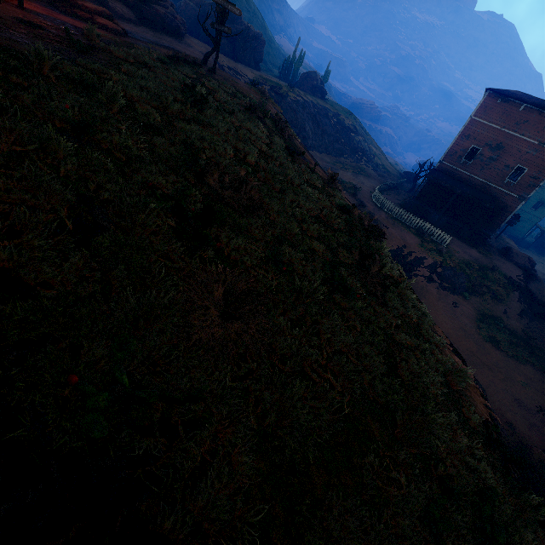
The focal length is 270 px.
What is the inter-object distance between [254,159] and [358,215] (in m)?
3.66

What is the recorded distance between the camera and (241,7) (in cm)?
5288

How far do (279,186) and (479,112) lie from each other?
27.4 meters

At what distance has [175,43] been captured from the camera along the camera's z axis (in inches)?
896

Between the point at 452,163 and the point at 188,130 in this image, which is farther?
the point at 452,163

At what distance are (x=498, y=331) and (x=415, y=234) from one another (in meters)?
9.24

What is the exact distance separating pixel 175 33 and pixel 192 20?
16.8 m

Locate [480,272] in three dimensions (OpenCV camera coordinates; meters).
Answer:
(17.59, -0.04, 23.02)

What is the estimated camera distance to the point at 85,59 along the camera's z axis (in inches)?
250

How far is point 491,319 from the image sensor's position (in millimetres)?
19875

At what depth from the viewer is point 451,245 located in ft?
80.5

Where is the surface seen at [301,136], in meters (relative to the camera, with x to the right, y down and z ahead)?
(3.70, -17.09, 34.28)

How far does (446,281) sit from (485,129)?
582 inches

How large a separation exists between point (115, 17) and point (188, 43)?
6.61m

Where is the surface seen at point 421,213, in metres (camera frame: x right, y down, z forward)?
(14.86, -5.92, 27.25)

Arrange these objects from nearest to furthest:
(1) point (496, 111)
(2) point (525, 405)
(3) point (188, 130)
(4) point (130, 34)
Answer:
(3) point (188, 130)
(2) point (525, 405)
(4) point (130, 34)
(1) point (496, 111)

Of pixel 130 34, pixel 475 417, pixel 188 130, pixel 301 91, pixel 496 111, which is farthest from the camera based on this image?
pixel 301 91

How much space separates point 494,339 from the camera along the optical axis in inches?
706

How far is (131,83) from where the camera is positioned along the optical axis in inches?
247

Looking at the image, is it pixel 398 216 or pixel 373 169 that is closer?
pixel 398 216

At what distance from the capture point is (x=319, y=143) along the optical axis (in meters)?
37.3

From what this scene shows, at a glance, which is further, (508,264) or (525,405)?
(508,264)

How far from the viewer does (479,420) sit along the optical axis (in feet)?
17.1
